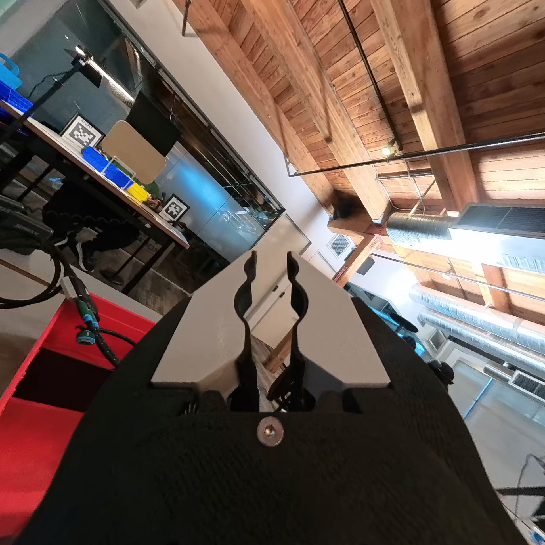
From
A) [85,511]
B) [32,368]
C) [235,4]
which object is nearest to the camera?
[85,511]

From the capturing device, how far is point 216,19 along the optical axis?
3129 millimetres

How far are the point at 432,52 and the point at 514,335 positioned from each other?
12.621 ft

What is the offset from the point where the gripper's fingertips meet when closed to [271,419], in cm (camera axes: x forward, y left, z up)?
(-10.1, 0.0, -4.7)

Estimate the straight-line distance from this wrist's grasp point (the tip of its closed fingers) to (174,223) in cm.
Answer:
262.0

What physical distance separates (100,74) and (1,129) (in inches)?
26.74

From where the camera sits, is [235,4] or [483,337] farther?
[483,337]

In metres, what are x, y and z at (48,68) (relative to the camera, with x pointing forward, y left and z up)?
(2.762, 2.700, 2.464)

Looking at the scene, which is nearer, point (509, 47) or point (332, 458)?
point (332, 458)

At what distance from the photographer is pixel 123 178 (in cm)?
158.6

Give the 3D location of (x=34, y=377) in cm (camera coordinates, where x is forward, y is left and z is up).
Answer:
(28.7, 29.9, -13.2)

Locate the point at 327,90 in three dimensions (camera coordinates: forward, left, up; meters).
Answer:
(2.815, -0.673, 2.242)

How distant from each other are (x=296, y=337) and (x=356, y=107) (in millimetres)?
3610

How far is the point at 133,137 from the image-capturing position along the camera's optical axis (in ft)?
4.823

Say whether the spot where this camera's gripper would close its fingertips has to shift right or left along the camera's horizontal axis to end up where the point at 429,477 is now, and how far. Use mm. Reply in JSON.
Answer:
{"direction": "right", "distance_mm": 30}

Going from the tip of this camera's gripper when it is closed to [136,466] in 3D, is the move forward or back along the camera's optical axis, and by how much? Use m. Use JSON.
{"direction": "back", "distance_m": 0.108}

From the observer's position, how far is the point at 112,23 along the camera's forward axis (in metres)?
2.926

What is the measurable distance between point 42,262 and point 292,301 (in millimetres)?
736

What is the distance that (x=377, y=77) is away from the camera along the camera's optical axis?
7.845ft

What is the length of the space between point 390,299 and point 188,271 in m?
4.002

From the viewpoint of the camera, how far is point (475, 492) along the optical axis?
0.045 m

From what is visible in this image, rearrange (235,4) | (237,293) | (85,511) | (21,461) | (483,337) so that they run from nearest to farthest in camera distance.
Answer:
(85,511) < (237,293) < (21,461) < (235,4) < (483,337)

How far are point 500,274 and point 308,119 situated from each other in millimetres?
3702

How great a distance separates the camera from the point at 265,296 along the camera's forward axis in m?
4.900

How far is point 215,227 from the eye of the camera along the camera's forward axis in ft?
13.404

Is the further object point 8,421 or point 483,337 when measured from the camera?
point 483,337

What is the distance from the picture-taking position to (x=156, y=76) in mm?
3241
